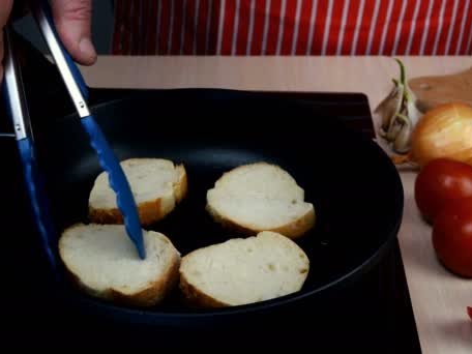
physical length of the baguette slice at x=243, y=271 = 8.9 cm.
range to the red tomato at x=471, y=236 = 75.7 cm.
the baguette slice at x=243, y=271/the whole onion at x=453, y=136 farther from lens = The whole onion.
